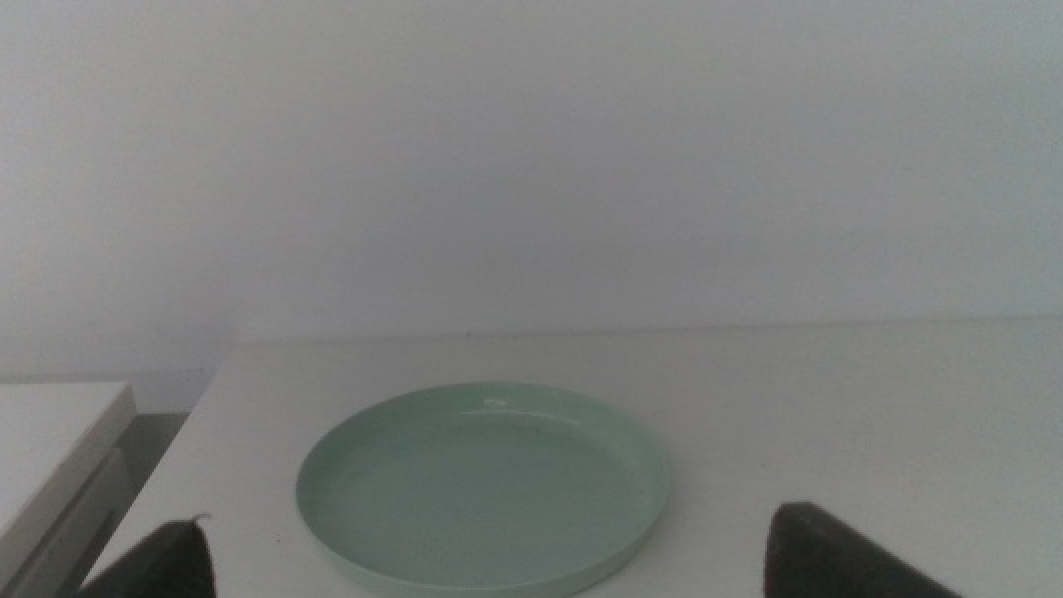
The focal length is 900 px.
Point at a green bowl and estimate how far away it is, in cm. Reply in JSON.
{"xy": [486, 487], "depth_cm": 46.3}
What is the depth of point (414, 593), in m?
0.38
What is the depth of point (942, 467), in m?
0.46
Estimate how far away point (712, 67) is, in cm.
55.8
